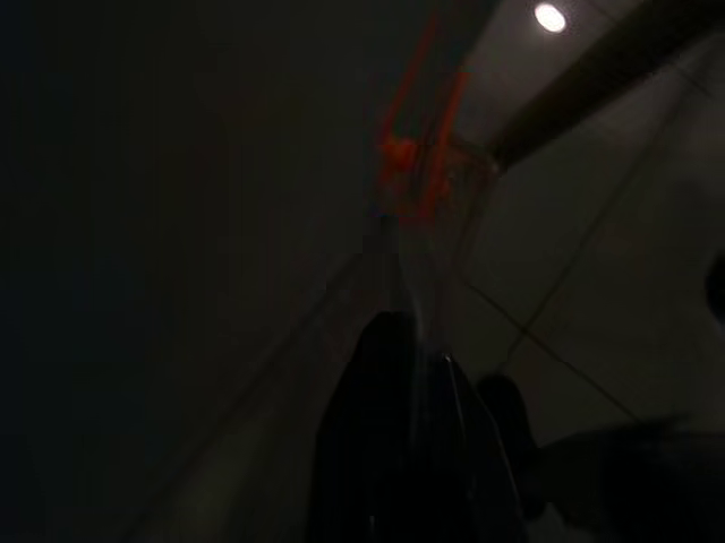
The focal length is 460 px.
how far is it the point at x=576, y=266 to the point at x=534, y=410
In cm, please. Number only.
23
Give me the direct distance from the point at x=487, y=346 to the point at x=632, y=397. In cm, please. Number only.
24
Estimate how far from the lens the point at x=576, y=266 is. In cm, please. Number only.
70
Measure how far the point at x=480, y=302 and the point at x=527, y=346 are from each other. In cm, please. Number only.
10
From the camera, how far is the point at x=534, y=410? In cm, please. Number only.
66
